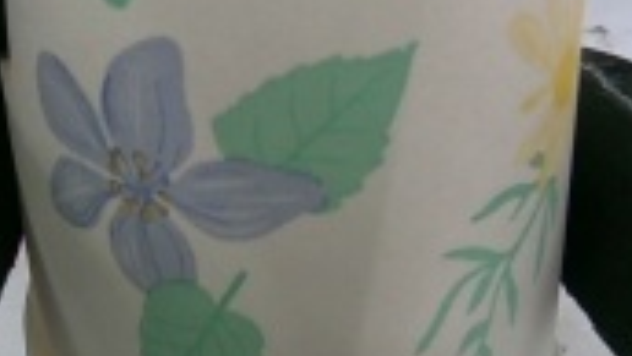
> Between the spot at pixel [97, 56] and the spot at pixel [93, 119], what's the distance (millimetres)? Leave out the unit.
6
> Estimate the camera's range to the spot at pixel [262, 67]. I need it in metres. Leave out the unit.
0.067
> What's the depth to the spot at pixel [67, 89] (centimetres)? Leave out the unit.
7.3
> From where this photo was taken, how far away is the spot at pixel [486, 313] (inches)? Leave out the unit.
3.3
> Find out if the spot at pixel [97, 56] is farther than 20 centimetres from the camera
no
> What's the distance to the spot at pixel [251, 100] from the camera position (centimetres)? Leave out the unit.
6.8
